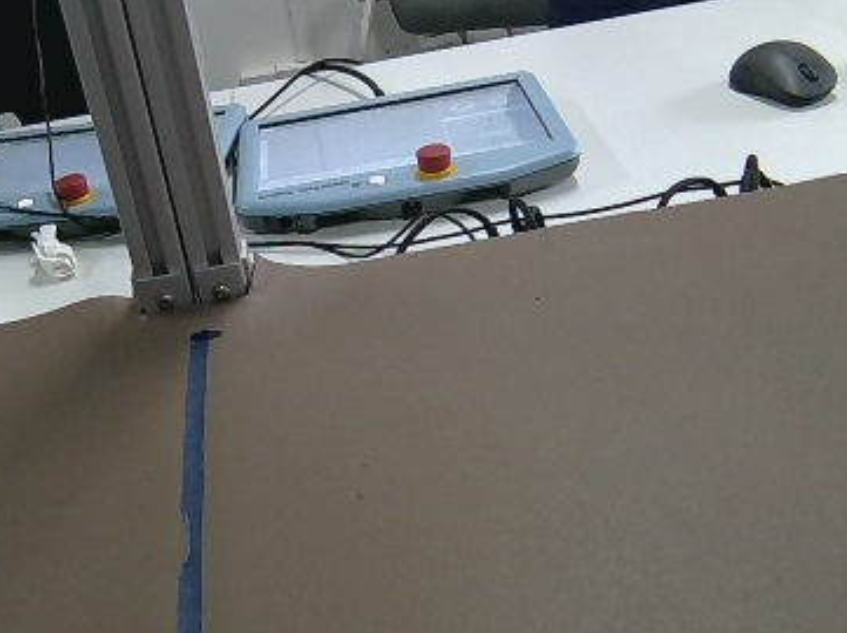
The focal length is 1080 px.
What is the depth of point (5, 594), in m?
0.455
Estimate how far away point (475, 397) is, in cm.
52.0
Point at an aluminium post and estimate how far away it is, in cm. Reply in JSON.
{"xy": [134, 33], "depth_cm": 54.5}
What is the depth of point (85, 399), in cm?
57.3
